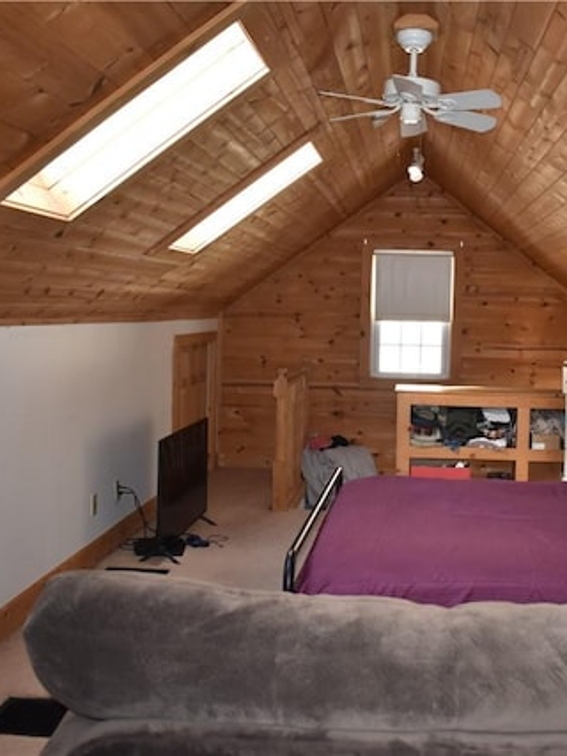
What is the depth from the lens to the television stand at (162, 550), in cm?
482.8
